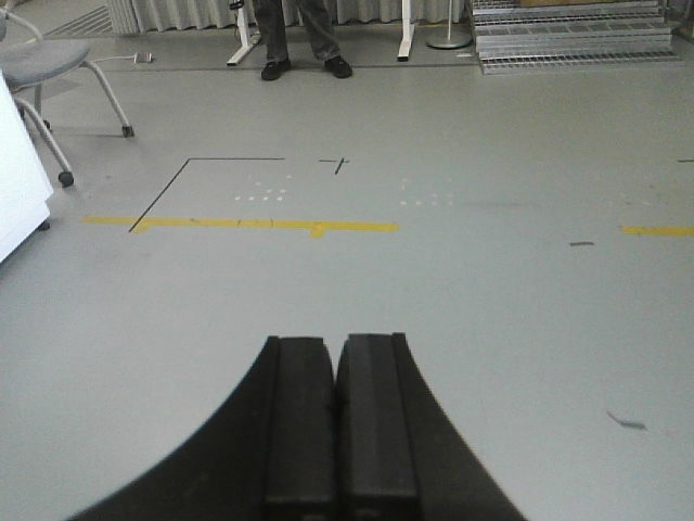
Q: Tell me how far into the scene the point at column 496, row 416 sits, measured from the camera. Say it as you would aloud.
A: One hundred fourteen centimetres
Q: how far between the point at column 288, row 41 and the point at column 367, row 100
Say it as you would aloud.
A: One hundred twenty-six centimetres
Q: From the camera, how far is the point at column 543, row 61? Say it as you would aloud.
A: Two hundred eighty-seven centimetres
